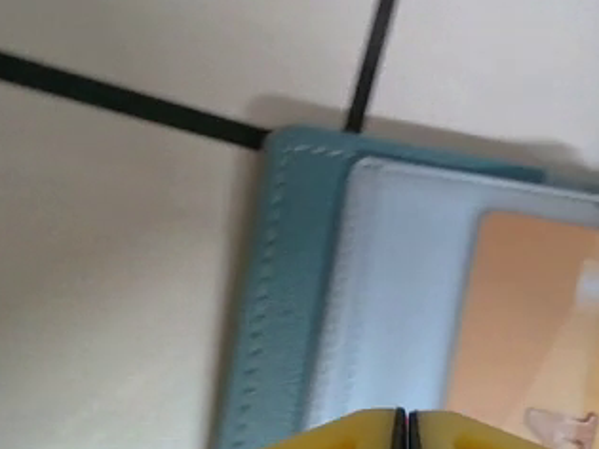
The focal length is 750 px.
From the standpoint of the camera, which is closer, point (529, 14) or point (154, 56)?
point (154, 56)

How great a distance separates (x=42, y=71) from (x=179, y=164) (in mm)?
23

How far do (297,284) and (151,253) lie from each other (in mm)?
23

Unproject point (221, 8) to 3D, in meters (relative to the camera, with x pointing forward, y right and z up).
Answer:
(0.115, -0.012, 0.033)

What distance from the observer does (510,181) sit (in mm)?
137

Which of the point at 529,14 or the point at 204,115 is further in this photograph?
the point at 529,14

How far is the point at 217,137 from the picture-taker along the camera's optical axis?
0.118 metres

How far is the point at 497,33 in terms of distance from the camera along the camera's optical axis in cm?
13.8

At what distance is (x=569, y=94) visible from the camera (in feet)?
0.487

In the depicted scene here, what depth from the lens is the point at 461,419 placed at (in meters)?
0.088

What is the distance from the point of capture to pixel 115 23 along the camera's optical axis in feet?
0.357

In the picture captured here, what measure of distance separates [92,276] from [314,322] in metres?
0.035

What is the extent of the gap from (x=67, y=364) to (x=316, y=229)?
0.041 metres

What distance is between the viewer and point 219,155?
0.389ft

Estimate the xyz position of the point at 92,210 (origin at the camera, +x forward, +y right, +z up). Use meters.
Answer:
(0.112, -0.029, 0.002)

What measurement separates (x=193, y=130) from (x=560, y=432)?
0.090 m

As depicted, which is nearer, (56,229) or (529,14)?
(56,229)

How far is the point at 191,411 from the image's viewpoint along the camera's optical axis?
12.4cm

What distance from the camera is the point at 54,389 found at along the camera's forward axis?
11.4cm

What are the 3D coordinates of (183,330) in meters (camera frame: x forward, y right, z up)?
(0.121, -0.018, -0.016)
